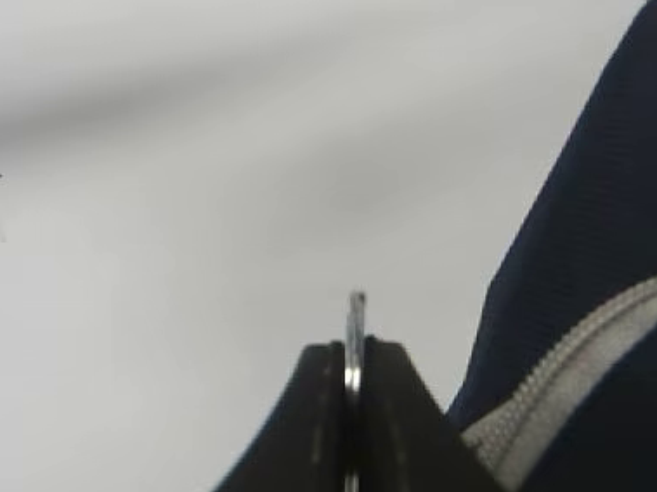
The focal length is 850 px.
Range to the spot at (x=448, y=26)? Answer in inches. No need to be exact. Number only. 21
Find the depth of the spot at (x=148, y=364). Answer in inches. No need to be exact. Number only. 13
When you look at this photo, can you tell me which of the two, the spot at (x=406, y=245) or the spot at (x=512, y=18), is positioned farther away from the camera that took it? spot at (x=512, y=18)
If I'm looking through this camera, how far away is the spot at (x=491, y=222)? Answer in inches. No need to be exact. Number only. 16
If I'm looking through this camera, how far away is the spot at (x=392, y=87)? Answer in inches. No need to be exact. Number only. 19
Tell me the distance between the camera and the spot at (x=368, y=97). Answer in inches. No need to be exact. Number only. 19
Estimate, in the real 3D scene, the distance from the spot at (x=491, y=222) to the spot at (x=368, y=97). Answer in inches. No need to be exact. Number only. 5
